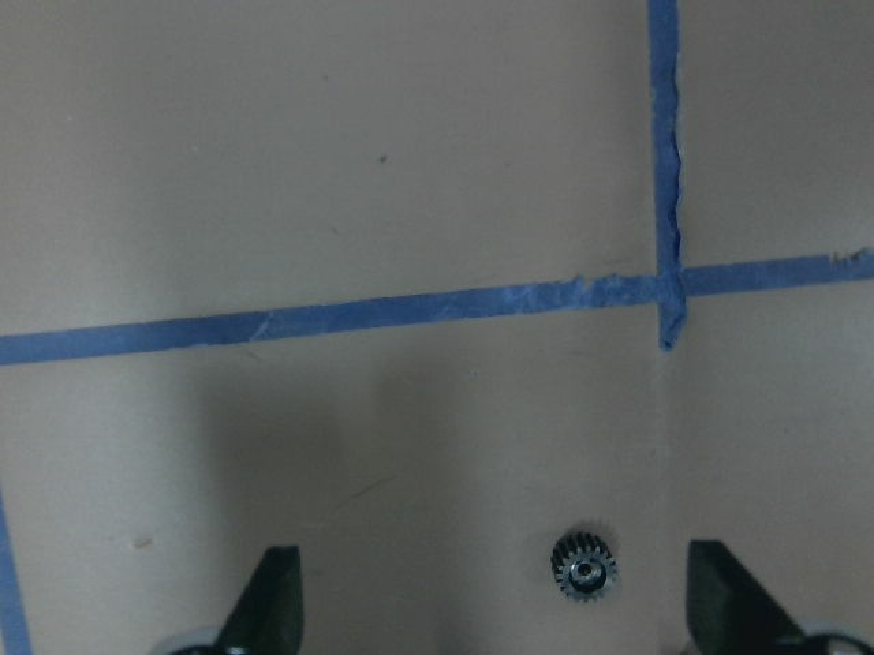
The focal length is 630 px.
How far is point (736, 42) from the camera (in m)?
0.198
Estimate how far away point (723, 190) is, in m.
0.206
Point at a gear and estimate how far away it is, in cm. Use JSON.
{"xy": [583, 565], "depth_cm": 22.1}
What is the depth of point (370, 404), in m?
0.213
